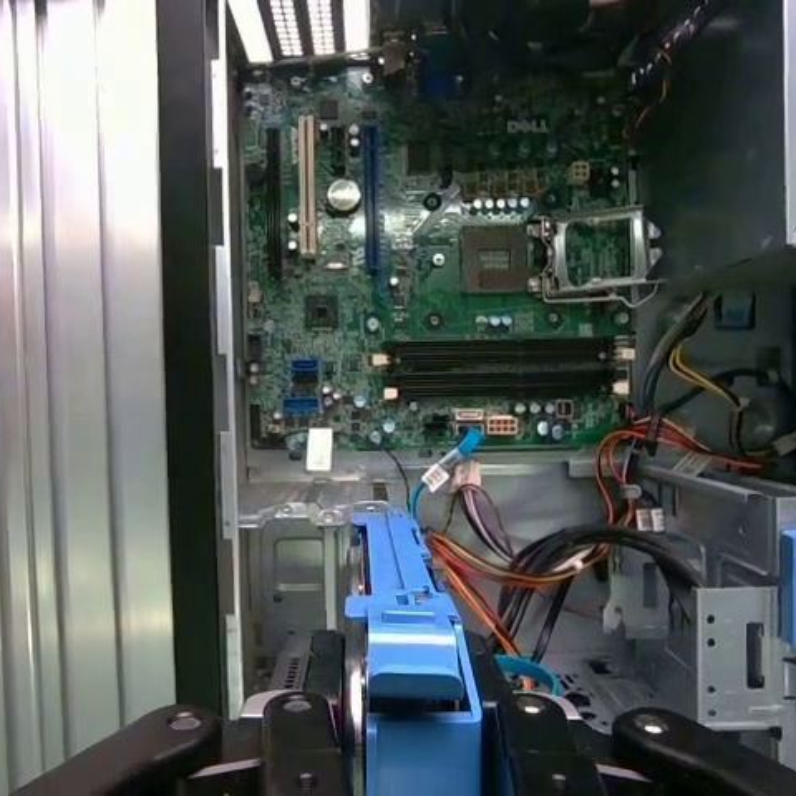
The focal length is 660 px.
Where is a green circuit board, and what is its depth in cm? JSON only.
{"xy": [450, 173], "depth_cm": 40.6}
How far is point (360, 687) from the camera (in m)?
0.118
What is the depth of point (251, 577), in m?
0.433
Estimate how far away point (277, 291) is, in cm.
41.5
